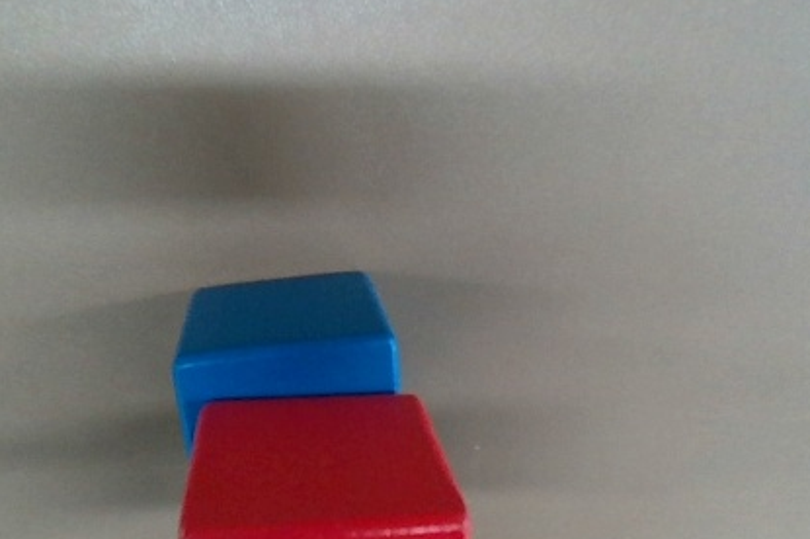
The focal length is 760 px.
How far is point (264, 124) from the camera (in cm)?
19.2
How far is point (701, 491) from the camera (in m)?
0.254
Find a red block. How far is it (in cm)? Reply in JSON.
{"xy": [324, 526], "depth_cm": 12.5}
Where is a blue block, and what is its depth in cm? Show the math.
Pixel: (289, 336)
Endpoints: (174, 374), (385, 316)
Size in pixels = sqrt((385 - 174)^2 + (374 - 316)^2) = 219 px
Real size ≈ 5.0 cm
Depth = focal length * real size / size in pixels = 760 * 5.0 / 219 = 17.4 cm
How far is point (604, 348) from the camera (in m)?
0.229
